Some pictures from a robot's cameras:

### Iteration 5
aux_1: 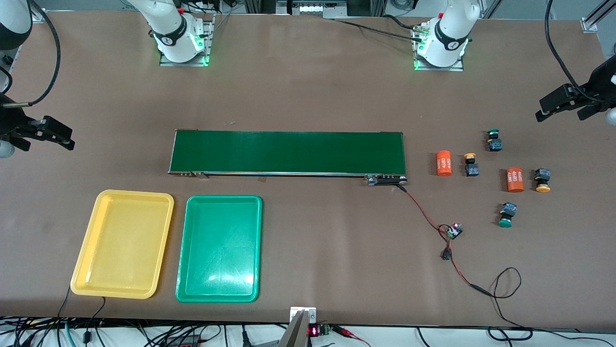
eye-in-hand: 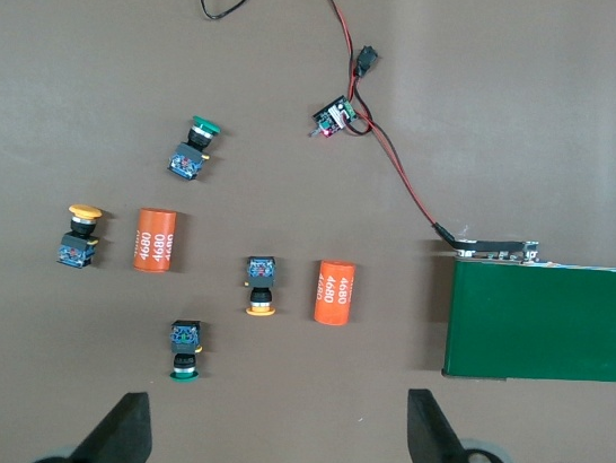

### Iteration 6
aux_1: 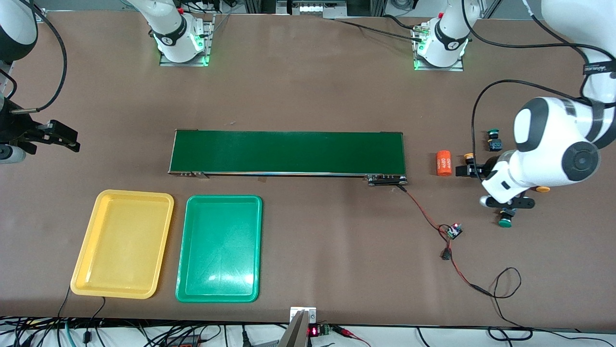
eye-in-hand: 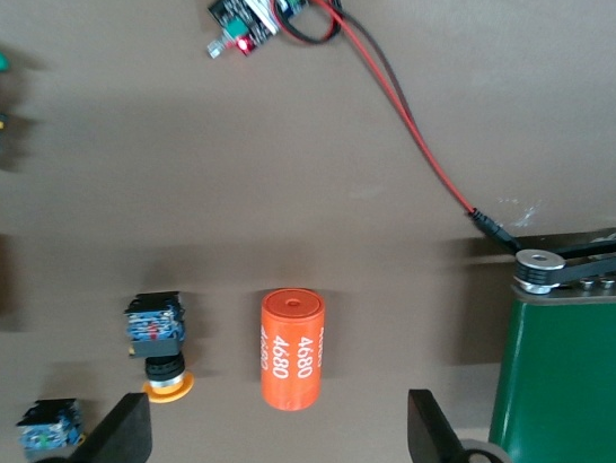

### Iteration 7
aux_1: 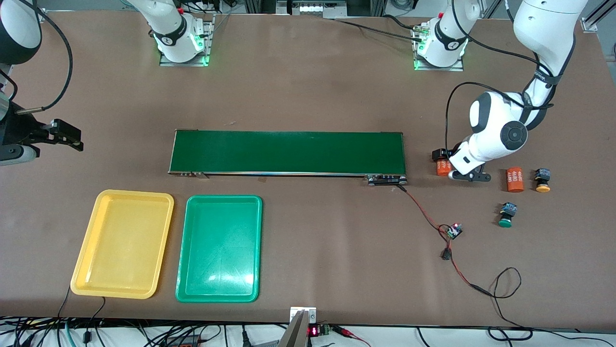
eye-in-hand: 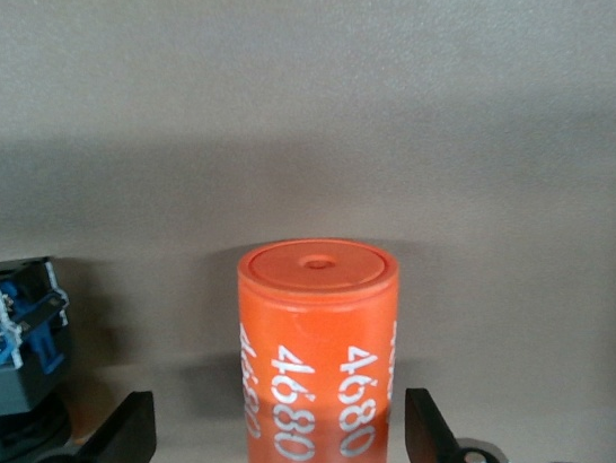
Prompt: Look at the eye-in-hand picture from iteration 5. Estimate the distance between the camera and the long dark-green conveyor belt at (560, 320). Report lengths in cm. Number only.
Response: 55.4

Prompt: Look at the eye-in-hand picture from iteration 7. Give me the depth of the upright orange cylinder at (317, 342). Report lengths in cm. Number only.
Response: 10.6

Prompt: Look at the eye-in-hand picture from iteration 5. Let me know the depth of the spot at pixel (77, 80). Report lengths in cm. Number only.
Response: 57.3

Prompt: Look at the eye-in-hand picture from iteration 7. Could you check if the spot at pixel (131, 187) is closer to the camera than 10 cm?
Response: no

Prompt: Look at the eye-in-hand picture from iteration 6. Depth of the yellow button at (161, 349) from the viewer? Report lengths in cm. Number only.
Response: 31.8

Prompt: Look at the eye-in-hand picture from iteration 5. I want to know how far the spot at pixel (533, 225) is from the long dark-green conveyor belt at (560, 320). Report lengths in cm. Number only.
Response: 13.5

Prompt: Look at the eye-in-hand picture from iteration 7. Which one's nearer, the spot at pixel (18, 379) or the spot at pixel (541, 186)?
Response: spot at pixel (18, 379)

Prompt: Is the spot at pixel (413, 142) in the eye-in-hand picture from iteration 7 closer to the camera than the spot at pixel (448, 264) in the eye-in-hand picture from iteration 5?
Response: yes

